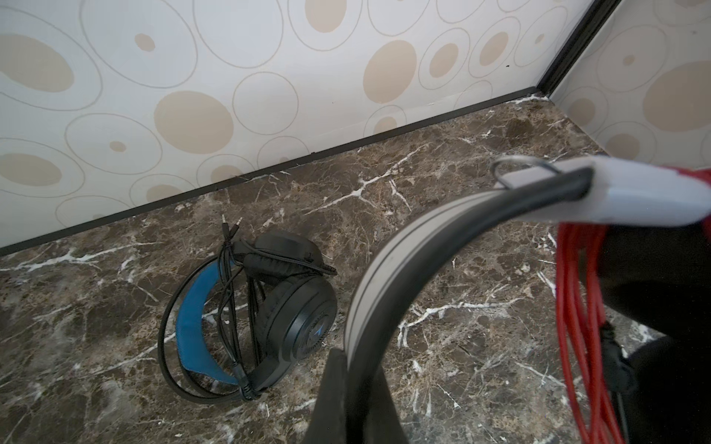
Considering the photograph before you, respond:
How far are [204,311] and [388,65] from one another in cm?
46.8

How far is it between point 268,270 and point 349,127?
32.9 cm

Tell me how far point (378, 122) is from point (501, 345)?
1.390 ft

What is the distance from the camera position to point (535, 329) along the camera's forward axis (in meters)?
0.344

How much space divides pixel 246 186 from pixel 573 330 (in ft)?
1.499

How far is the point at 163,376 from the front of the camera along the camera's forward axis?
1.040 feet

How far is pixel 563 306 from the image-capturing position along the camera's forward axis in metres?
0.120

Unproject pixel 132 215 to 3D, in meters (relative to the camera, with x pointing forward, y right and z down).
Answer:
(0.425, -0.376, -0.009)

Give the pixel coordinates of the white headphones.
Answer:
(384, 276)

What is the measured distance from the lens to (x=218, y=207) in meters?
0.431

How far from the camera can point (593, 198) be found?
0.067 m

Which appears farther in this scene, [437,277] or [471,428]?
[437,277]

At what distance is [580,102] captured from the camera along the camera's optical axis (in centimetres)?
56.6

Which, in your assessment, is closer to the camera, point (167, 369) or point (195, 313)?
point (167, 369)

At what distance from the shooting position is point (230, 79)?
35.5 centimetres

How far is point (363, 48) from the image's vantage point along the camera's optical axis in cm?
39.3

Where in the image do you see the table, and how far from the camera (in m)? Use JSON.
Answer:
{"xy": [461, 346], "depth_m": 0.334}

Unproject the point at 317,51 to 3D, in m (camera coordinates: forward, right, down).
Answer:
(0.370, -0.051, -0.236)

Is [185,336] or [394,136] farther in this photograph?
[394,136]
